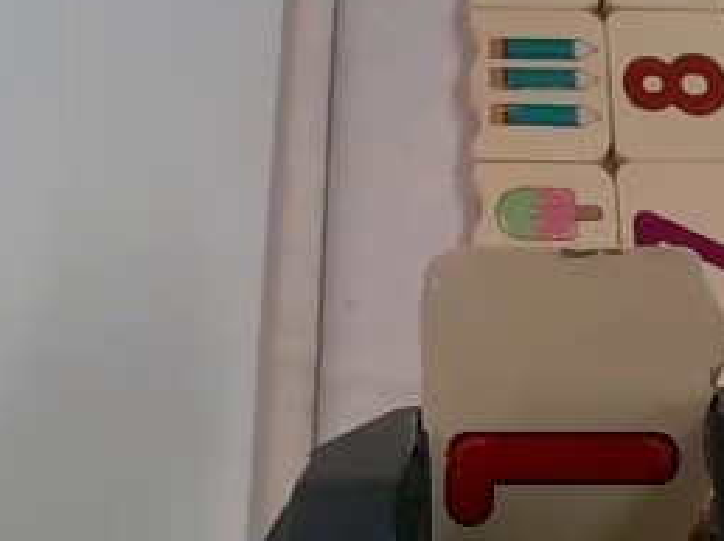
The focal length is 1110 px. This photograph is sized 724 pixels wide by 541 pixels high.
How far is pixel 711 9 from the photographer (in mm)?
227

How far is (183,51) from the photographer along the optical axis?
9.20 inches

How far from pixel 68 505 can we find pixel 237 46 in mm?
98

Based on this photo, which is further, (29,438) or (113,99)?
(113,99)

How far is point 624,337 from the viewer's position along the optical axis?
0.094m

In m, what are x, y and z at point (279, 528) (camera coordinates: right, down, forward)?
(-0.006, 0.018, 0.077)

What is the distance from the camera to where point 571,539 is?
0.094m

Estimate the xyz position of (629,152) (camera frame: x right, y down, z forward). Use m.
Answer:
(0.053, -0.023, 0.214)

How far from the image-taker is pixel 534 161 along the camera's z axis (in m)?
0.215

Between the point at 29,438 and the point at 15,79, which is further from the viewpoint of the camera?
the point at 15,79

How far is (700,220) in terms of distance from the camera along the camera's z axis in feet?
0.682

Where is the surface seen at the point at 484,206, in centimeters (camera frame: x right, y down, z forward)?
(2.4, -1.2, 21.1)

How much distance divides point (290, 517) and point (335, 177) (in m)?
0.145

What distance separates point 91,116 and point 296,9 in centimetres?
4.7

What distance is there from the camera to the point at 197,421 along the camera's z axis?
0.202 meters

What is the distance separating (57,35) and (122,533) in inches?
4.16

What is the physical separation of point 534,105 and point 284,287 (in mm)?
61

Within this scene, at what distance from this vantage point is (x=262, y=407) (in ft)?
0.659

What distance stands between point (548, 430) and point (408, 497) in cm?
1.8

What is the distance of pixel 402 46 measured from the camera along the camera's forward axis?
23.0cm
